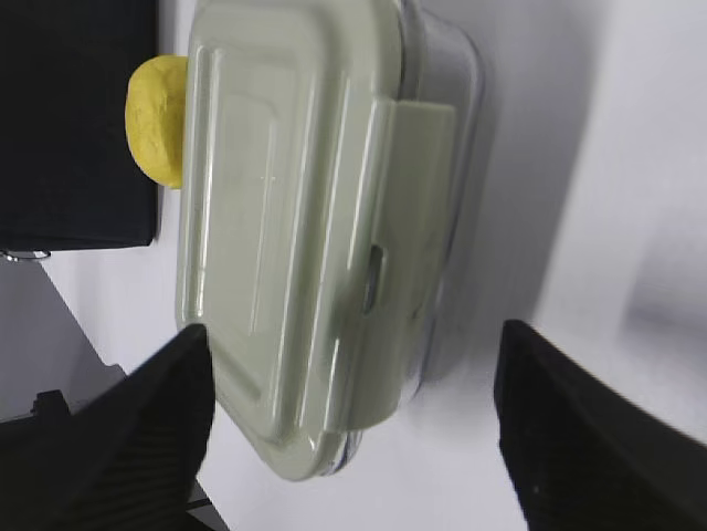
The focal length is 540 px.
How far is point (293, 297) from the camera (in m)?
0.141
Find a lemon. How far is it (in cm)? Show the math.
Location: (156, 102)
Edges: (152, 178), (157, 57)
Size in pixels = sqrt((157 - 152)**2 + (178 - 57)**2) = 121 px
True size ~ 6.2 cm
Distance from the camera = focal length * true size / size in pixels = 540 * 6.2 / 121 = 27.7 cm
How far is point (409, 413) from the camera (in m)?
0.208
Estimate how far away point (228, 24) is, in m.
0.159
